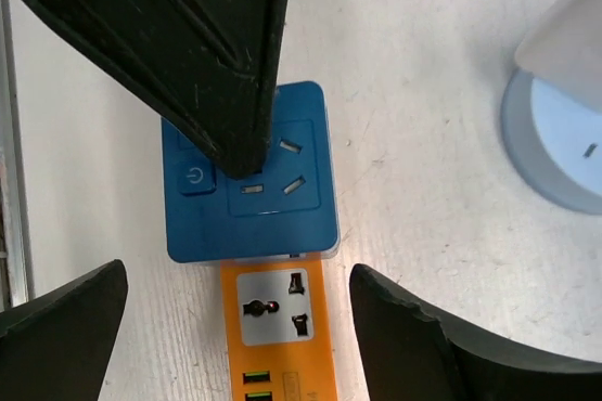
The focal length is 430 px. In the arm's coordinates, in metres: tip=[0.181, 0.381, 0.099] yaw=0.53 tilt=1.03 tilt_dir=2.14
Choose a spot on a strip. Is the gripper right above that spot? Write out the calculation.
Strip: at (283, 393)
Spot straight below the gripper: (248, 277)
Error right in the picture ≈ 0.017 m
Error up in the picture ≈ -0.054 m
Picture right, in the arm's axes = (cos(yaw), sin(yaw)) = (cos(0.53), sin(0.53)) = (0.863, 0.506)
Picture up, in the arm's axes = (-sin(yaw), cos(yaw)) = (-0.506, 0.863)
Move = error right × picture right + error up × picture up = 0.017 × (0.863, 0.506) + (-0.054) × (-0.506, 0.863) = (0.042, -0.038) m
Target = tip + move = (0.181, 0.381) + (0.042, -0.038) = (0.223, 0.343) m
Distance to move = √(0.042² + (-0.038)²) = 0.057 m
Lined up (within 0.02 m)? 0.057 ≥ 0.02, so no
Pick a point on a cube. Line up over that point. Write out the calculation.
Cube: at (244, 208)
Spot straight below the gripper: (248, 277)
Error right in the picture ≈ 0.003 m
Error up in the picture ≈ 0.021 m
Picture right, in the arm's axes = (cos(yaw), sin(yaw)) = (cos(0.53), sin(0.53)) = (0.863, 0.506)
Picture up, in the arm's axes = (-sin(yaw), cos(yaw)) = (-0.506, 0.863)
Move = error right × picture right + error up × picture up = 0.003 × (0.863, 0.506) + 0.021 × (-0.506, 0.863) = (-0.008, 0.020) m
Target = tip + move = (0.181, 0.381) + (-0.008, 0.020) = (0.173, 0.401) m
Distance to move = √((-0.008)² + 0.020²) = 0.022 m
Lined up already (within 0.02 m)? 0.022 ≥ 0.02, so no
